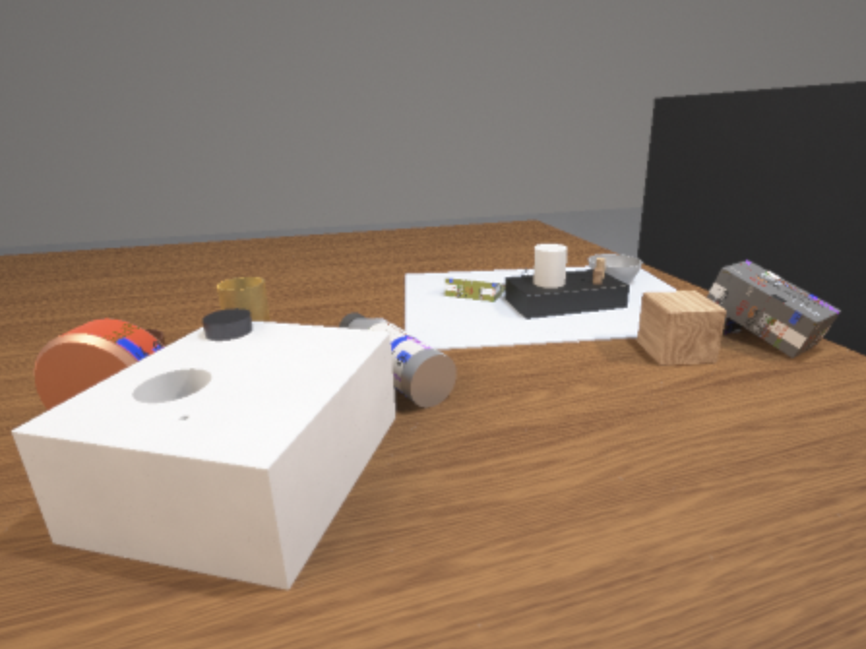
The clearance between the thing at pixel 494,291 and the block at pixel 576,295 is 0.3 inches.
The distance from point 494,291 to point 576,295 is 4.0 inches.
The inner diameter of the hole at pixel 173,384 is 1.6 inches.
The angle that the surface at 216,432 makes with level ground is 0 deg.
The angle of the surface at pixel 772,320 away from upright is 0 deg.
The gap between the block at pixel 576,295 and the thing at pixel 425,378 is 6.4 inches.
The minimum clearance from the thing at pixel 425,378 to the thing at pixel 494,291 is 6.2 inches.
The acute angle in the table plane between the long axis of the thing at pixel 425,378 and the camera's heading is 34 deg.
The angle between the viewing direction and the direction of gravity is 67 deg.
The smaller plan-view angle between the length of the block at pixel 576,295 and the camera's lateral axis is 12 deg.
